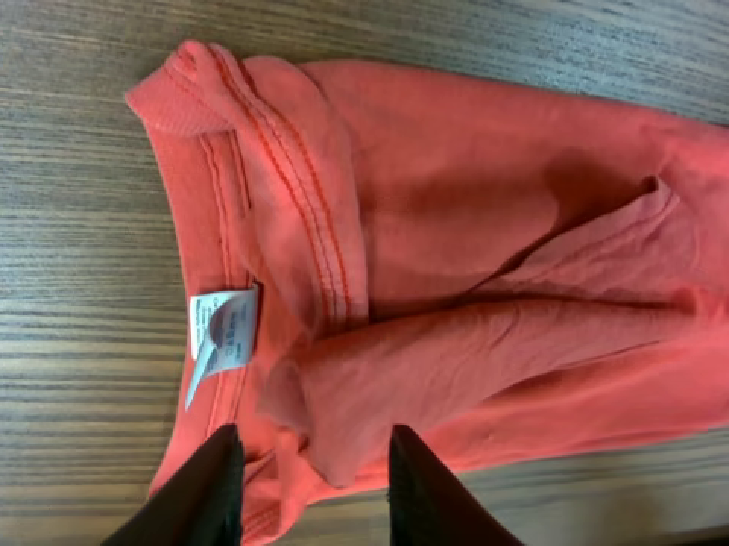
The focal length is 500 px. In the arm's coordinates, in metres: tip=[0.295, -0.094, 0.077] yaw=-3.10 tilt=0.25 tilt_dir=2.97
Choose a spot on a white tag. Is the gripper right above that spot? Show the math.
White tag: pixel (222, 313)
Spot straight below the gripper: (256, 257)
Gap right in the picture: about -0.013 m
Gap up in the picture: about -0.020 m
Picture right, in the arm's axes = (cos(yaw), sin(yaw)) = (cos(-3.10), sin(-3.10)) = (-0.999, -0.042)
Picture up, in the arm's axes = (-sin(yaw), cos(yaw)) = (0.042, -0.999)
Move = gap right * picture right + gap up * picture up = -0.013 * (-0.999, -0.042) + (-0.020) * (0.042, -0.999) = (0.012, 0.021) m
New position = tip + move = (0.295, -0.094) + (0.012, 0.021) = (0.307, -0.073) m
Length of the move = sqrt(0.012^2 + 0.021^2) = 0.024 m
Lined up (within 0.02 m)? 0.024 >= 0.02, so no
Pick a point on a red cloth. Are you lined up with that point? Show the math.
Red cloth: pixel (520, 247)
Spot straight below the gripper: (256, 257)
Gap right in the picture: about 0.103 m
Gap up in the picture: about -0.008 m (measured in the arm's xy plane; from this camera angle, the point appears above the landing spot)
Picture right, in the arm's axes = (cos(yaw), sin(yaw)) = (cos(-3.10), sin(-3.10)) = (-0.999, -0.042)
Picture up, in the arm's axes = (-sin(yaw), cos(yaw)) = (0.042, -0.999)
Move = gap right * picture right + gap up * picture up = 0.103 * (-0.999, -0.042) + (-0.008) * (0.042, -0.999) = (-0.103, 0.004) m
New position = tip + move = (0.295, -0.094) + (-0.103, 0.004) = (0.192, -0.090) m
Length of the move = sqrt((-0.103)^2 + 0.004^2) = 0.103 m
Lined up (within 0.02 m)? 0.103 >= 0.02, so no
